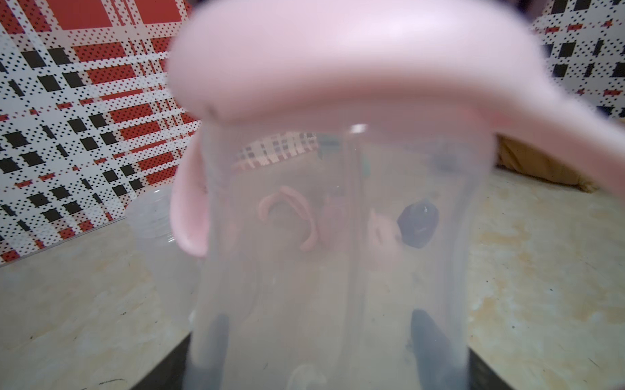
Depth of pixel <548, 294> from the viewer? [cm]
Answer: That's 20.8 centimetres.
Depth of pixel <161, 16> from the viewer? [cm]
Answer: That's 44.3 centimetres.
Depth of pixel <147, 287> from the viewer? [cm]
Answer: That's 30.7 centimetres.
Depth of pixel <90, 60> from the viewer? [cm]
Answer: That's 41.4 centimetres.
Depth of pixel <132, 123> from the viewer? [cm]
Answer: That's 48.2 centimetres.
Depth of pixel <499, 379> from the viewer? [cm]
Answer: That's 5.8 centimetres.
